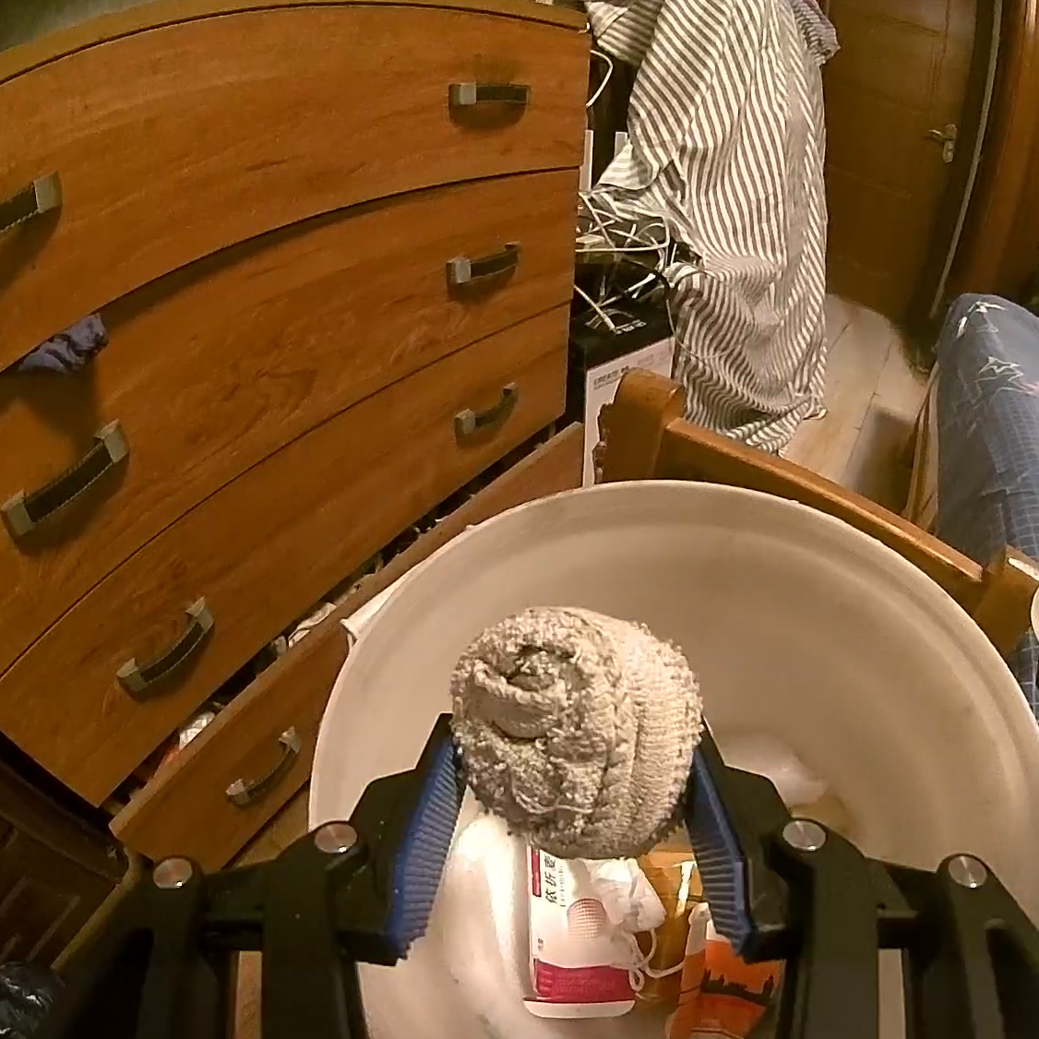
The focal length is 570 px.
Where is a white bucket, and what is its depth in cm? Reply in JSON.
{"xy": [890, 630], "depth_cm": 19.7}
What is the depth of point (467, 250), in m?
0.442
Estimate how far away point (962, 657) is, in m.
0.171
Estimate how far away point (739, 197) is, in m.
0.820
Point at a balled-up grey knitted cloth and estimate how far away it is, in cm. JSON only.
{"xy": [576, 722], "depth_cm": 8.7}
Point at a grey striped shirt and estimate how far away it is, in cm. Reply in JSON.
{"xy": [734, 215], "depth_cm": 82.9}
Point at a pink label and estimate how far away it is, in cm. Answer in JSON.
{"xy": [571, 944], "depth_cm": 23.1}
